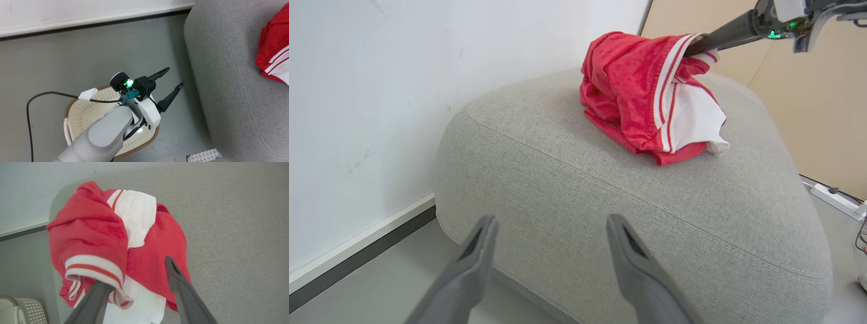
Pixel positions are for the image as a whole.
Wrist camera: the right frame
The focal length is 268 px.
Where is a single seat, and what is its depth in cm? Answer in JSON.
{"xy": [633, 211], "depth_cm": 30.3}
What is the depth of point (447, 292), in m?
0.071
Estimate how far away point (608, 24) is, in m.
1.005
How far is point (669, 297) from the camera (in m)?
0.069
